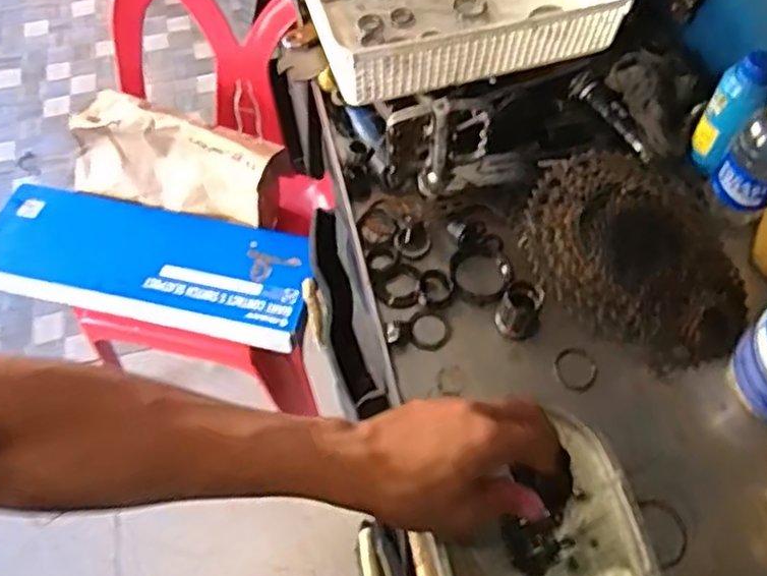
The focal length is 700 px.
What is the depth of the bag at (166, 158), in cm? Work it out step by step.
Edge pixels: (69, 127), (287, 173)
Physical size: about 35.3 cm
Apparent size = sqrt((287 - 69)^2 + (173 - 127)^2) = 223 px
Depth = focal length * physical size / apparent size = 700 * 35.3 / 223 = 110.8 cm
